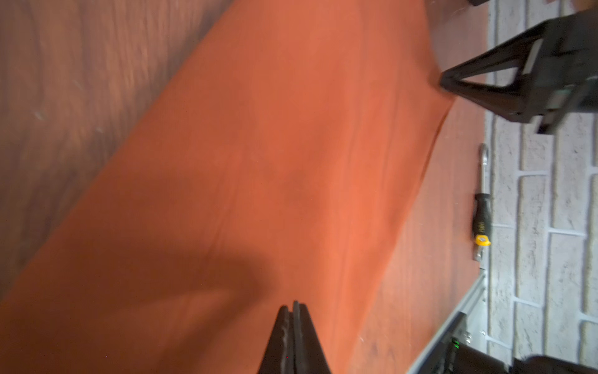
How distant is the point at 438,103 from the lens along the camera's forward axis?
267mm

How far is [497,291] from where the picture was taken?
1.654 feet

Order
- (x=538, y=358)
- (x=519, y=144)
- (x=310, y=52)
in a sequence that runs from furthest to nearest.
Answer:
(x=519, y=144)
(x=538, y=358)
(x=310, y=52)

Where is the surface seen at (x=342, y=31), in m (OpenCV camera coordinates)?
(0.031, -0.096, 0.135)

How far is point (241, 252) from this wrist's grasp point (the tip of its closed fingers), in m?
0.04

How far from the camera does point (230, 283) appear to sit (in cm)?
10.3

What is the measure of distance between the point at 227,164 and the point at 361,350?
189mm

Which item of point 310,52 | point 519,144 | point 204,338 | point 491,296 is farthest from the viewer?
point 491,296

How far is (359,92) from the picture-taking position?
14.9cm

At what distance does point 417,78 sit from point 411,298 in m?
0.23

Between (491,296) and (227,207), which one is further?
(491,296)

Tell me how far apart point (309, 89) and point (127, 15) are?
0.08 meters

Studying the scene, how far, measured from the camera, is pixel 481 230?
0.41m

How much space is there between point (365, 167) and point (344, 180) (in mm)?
30

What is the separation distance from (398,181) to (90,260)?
0.717ft

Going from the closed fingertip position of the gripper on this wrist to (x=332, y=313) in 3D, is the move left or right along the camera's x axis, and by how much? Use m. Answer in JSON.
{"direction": "right", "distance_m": 0.027}

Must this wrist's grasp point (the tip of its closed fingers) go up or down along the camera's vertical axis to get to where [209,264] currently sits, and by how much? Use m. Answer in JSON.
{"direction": "up", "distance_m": 0.020}

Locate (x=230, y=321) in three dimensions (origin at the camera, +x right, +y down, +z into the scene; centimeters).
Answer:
(-3.2, 6.0, 10.4)

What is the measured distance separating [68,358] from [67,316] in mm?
14

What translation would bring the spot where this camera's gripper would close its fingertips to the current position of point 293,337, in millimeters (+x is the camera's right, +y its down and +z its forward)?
(-1, -3, -21)

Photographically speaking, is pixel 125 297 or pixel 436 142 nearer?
pixel 125 297

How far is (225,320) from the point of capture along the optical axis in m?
0.10

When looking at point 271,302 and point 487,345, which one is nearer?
point 271,302

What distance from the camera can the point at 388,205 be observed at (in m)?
0.19

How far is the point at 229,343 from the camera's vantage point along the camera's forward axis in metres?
0.10

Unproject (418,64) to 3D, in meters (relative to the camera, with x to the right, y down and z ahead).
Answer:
(0.131, -0.127, 0.222)

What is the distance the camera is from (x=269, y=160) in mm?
104
